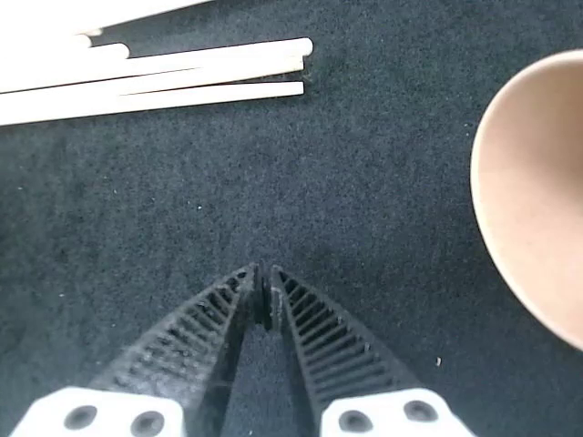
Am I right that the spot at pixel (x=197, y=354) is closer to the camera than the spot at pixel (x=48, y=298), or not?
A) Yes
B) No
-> A
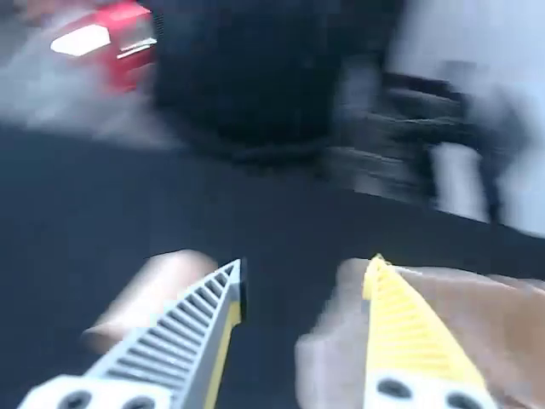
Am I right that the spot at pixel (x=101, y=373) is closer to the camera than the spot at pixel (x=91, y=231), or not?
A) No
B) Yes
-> B
